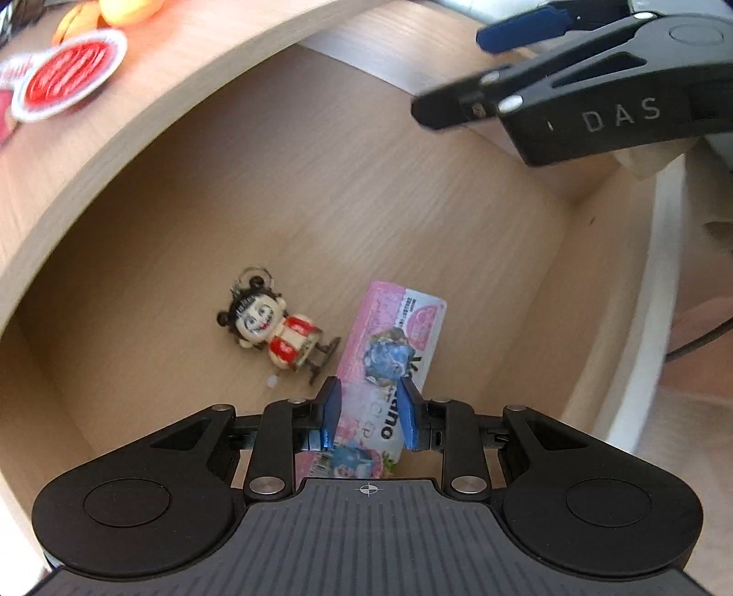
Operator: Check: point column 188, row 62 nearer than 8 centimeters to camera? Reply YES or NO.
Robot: NO.
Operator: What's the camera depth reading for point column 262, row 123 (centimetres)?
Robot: 24 centimeters.
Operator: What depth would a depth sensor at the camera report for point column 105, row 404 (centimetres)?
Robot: 17 centimeters.
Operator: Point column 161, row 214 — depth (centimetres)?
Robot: 21 centimeters.
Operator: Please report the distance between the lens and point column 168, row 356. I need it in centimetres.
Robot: 19 centimeters.
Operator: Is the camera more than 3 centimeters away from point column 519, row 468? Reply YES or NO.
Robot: YES.
